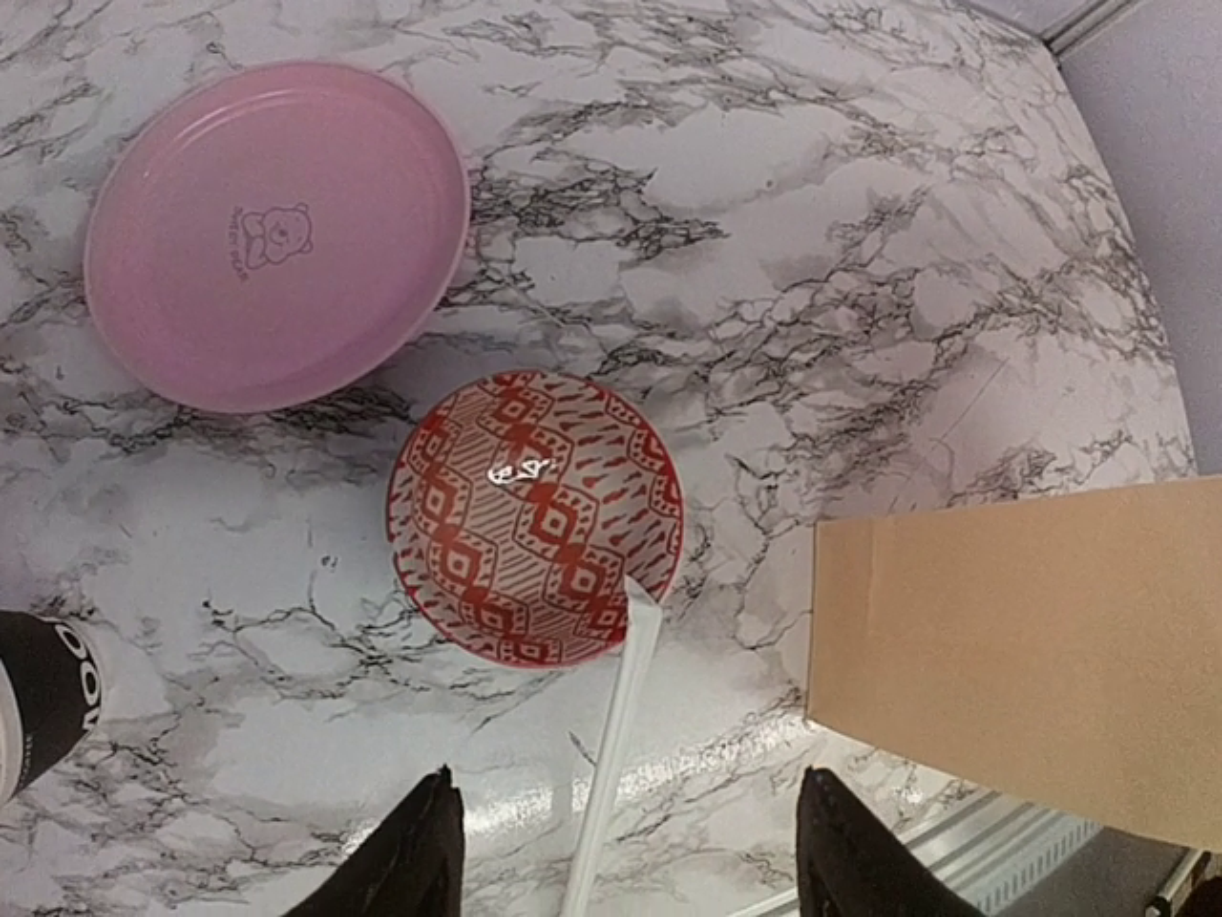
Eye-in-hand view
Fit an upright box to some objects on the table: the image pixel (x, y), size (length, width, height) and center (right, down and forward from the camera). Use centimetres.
pink plastic plate: [275, 234]; [19.5, 19.4, 2.2]; [-17.0, -11.8, 27.8] cm
red patterned bowl: [520, 509]; [11.6, 11.4, 5.2]; [-3.6, 2.6, 27.5] cm

